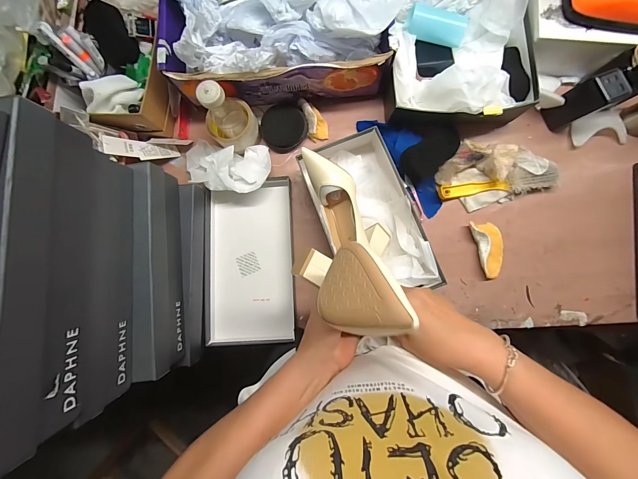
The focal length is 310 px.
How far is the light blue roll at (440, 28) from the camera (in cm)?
59.8
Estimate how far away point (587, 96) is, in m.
0.540
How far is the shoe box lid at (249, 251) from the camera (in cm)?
59.5
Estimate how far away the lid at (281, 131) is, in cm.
63.0
